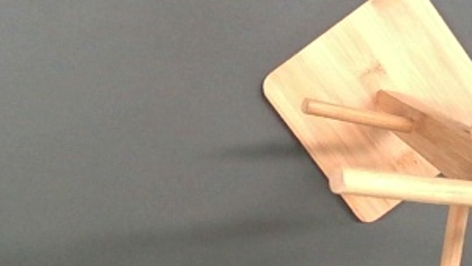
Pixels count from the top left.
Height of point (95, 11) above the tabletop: 0.0 cm.
